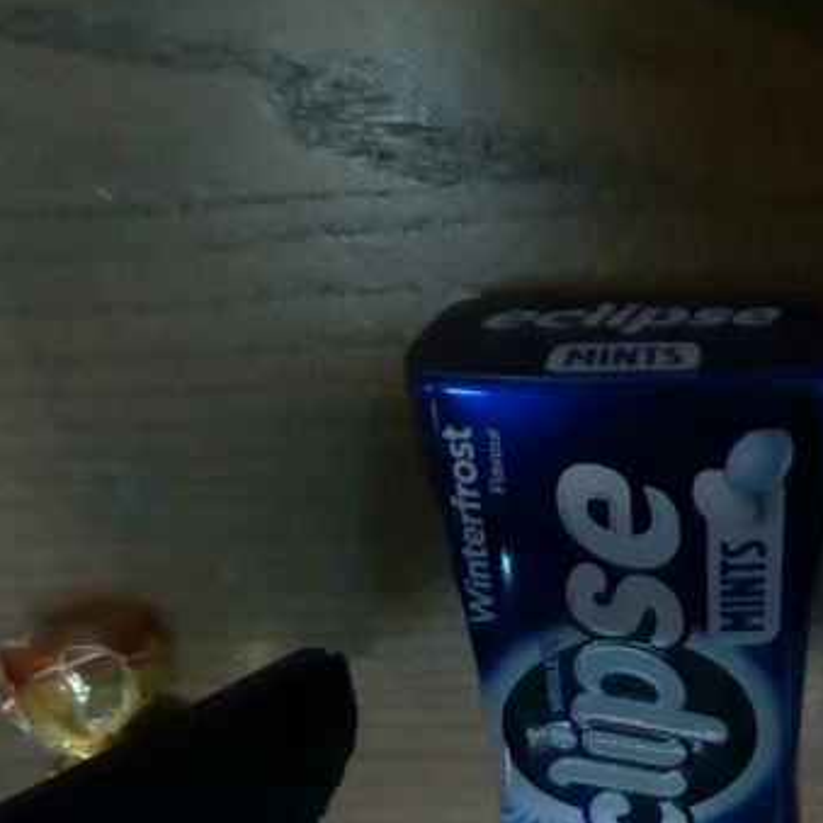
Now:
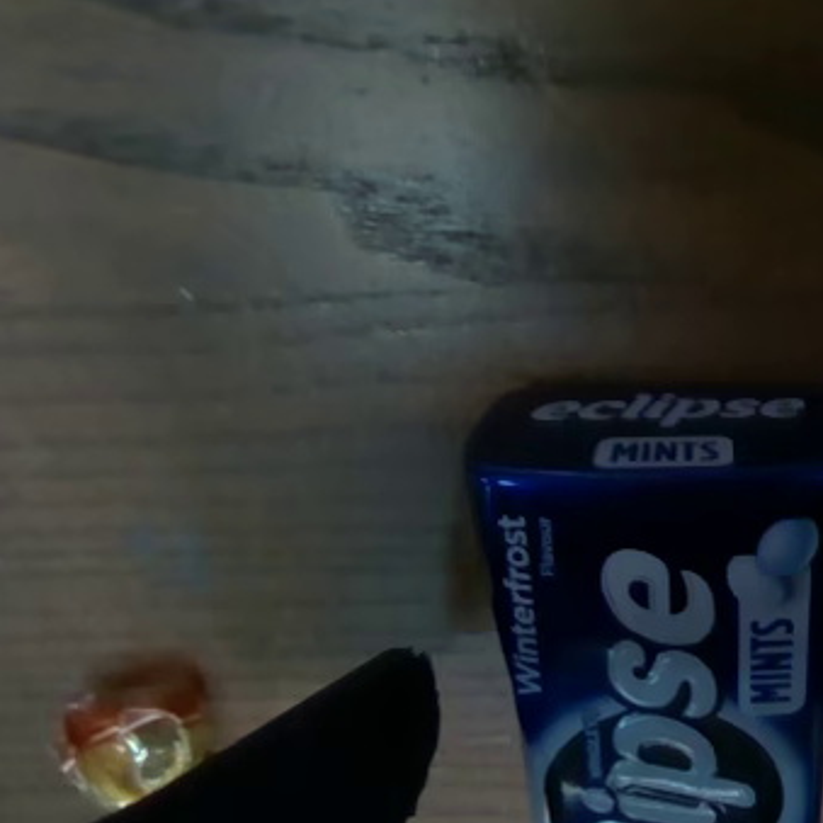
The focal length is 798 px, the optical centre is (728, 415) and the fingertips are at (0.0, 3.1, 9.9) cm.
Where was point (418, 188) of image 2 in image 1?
[356, 73]
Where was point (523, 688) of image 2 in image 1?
[476, 616]
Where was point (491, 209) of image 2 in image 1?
[438, 98]
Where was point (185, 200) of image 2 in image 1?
[96, 85]
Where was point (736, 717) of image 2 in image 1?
[706, 647]
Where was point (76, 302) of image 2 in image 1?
out of view
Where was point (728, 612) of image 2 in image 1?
[695, 532]
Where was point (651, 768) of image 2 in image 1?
[616, 700]
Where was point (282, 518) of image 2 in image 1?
[220, 445]
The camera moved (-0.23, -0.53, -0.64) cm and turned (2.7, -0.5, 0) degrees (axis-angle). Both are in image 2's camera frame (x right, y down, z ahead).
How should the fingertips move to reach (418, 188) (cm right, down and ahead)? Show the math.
Match in image 1: (356, 73)
Lens distortion: small
Without the rotation = (356, 73) rotated by (-2.7, 0.5, 0) degrees = (371, 118)
Disparity in y = 118 - 188 = -70 px
Pixels from centre = 118 - 415 = -297 px
Depth = (focal length × move down - pixels from centre × move ahead) / disparity = (798 × (-0.53) - (-297) × (-0.64)) / (-70) = (-422.94 - 190.08) / (-70) = -613.02 / (-70) = 8.8 cm
Right of the camera = (x - centre x) × depth / focal length = (418 - 728) × 8.8 / 798 = -3.4 cm
Down from the camera = (y - centre y) × depth / focal length = (188 - 415) × 8.8 / 798 = -2.5 cm
From the fingertips = (right, down, depth) - fingertips = (-3.4, -2.5, 8.8) - (0.0, 3.1, 9.9) = (-3.4, -5.6, -1.1) cm
Between the fingers? no
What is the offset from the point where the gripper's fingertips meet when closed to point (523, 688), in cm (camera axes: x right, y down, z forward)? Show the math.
Match in image 1: (476, 616)
Lens distortion: small
Without the rotation = (476, 616) rotated by (-2.7, 0.5, 0) degrees = (480, 656)
Disparity in x = 480 - 523 = -43 px
Pixels from centre = 480 - 728 = -248 px
Depth = (focal length × move right - pixels from centre × move ahead) / disparity = (798 × (-0.23) - (-248) × (-0.64)) / (-43) = (-183.54 - 158.72) / (-43) = -342.26 / (-43) = 8.0 cm
Right of the camera = (x - centre x) × depth / focal length = (523 - 728) × 8.0 / 798 = -2.1 cm
Down from the camera = (y - centre y) × depth / focal length = (688 - 415) × 8.0 / 798 = 2.7 cm
From the fingertips = (right, down, depth) - fingertips = (-2.1, 2.7, 8.0) - (0.0, 3.1, 9.9) = (-2.1, -0.4, -1.9) cm
Between the fingers? maybe
